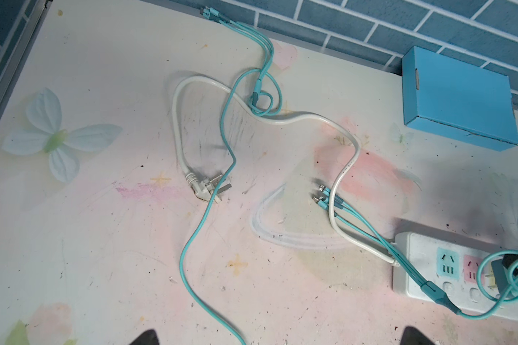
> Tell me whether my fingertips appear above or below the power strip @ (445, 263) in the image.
Below.
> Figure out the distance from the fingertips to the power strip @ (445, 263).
Roughly 32 centimetres.
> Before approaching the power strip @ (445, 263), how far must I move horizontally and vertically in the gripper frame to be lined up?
22 centimetres right, then 13 centimetres down.
